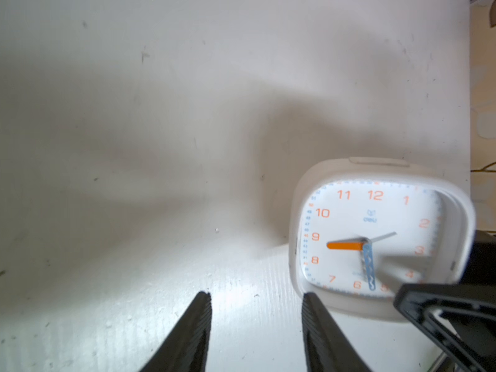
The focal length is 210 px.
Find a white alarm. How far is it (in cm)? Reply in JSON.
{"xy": [383, 222], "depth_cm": 13.6}
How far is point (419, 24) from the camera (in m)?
0.32
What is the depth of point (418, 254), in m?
0.14
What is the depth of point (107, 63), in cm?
11.2
